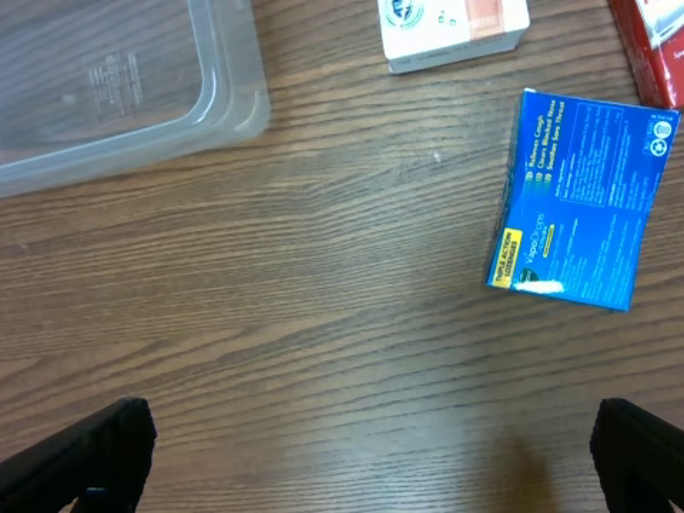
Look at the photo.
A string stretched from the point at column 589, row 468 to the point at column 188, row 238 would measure 0.314 m.
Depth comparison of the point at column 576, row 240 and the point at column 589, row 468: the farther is the point at column 589, row 468.
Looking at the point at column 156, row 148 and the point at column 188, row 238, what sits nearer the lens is the point at column 156, row 148.
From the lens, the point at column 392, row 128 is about 0.295 m away.
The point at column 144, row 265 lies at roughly 0.348 m from the camera.
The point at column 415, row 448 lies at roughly 0.318 m from the camera.
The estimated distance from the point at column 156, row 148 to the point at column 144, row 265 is 0.117 m.
